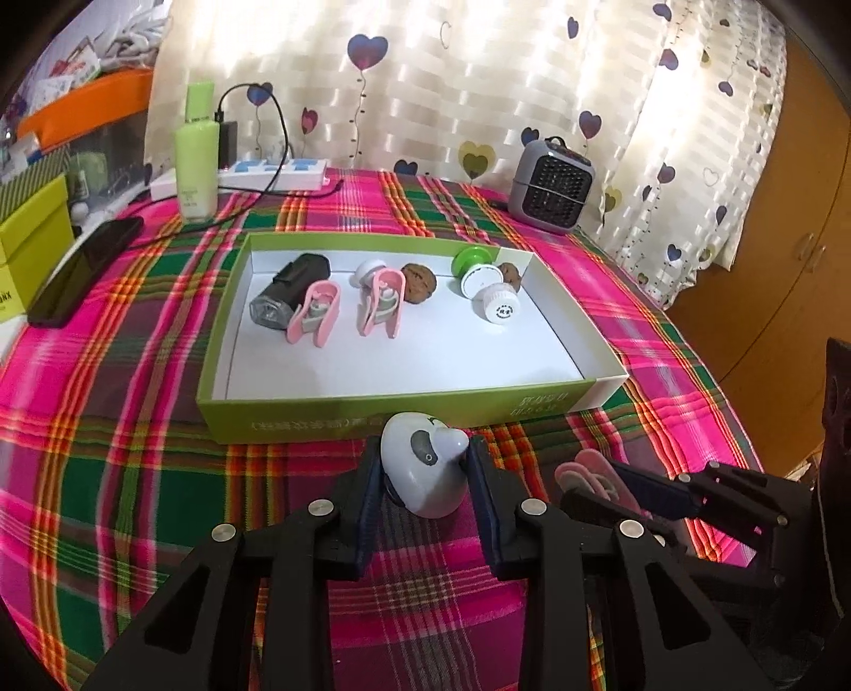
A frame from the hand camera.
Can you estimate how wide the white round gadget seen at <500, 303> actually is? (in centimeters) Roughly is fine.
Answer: 3
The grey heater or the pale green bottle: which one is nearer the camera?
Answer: pale green bottle
